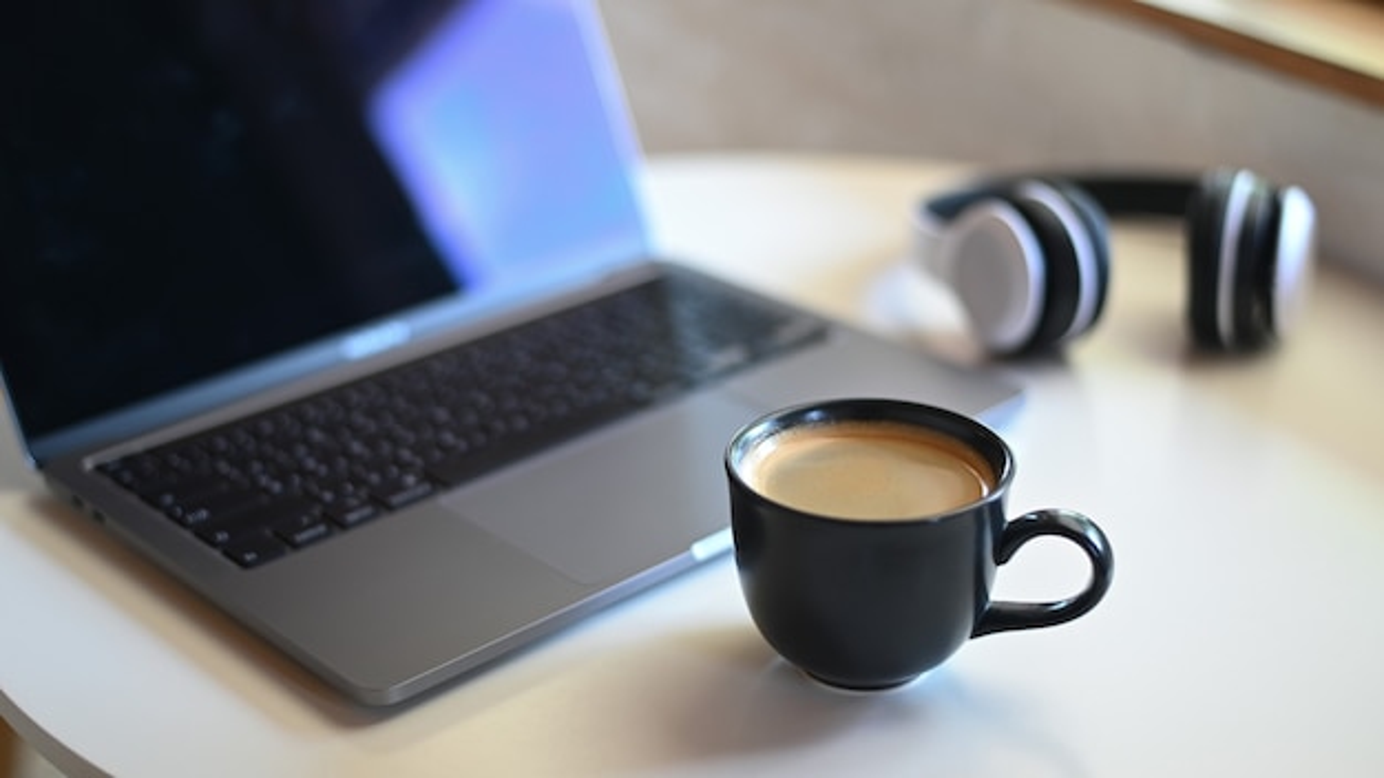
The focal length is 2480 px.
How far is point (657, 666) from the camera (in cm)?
78.5
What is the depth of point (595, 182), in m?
1.023
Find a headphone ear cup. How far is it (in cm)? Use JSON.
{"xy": [1232, 259], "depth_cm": 95.1}
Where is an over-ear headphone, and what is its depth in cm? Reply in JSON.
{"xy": [1068, 255], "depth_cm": 94.3}
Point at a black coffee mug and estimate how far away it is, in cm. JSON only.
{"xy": [885, 538], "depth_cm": 72.5}
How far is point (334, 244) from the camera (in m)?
0.948
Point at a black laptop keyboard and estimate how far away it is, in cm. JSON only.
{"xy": [454, 416], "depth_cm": 89.8}
